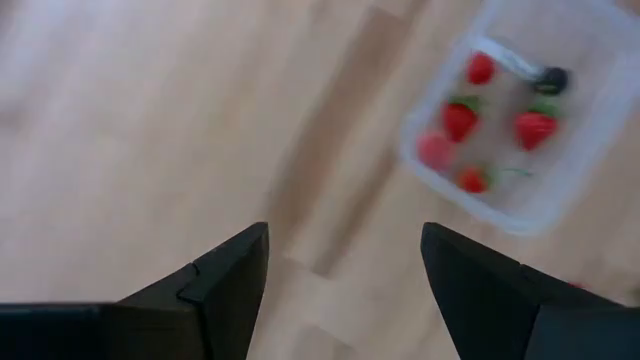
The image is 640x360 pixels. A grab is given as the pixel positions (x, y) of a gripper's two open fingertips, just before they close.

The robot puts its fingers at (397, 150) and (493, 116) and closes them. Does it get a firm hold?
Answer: Yes

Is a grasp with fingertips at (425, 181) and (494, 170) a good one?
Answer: No

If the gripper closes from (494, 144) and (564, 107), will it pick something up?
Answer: Yes

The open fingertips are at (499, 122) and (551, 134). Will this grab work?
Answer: Yes

